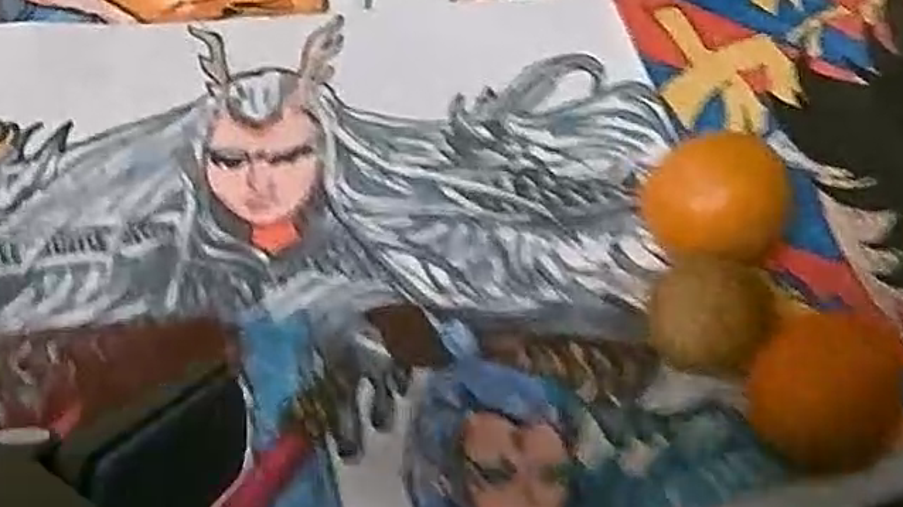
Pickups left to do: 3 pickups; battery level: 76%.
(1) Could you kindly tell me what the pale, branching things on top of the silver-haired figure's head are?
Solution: Drawn horns or antlers
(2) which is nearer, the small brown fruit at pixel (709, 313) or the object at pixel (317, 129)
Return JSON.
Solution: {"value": "small brown fruit"}
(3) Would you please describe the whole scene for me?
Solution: Three round, fruit-like objects, two orange and one brown, sit close together on the right, on top of colourful artwork. The artwork shows a stern figure with antler-like horns and long, flowing silver hair, with a blue-haired figure below. Dark shapes, probably parts of the gripper, appear at the lower left.
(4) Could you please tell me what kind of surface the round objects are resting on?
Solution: They are resting on a surface covered with colourful illustrated artwork.
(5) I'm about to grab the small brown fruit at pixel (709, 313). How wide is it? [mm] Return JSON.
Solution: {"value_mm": 27}
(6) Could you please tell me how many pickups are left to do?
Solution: There are 3 pickups left to do.
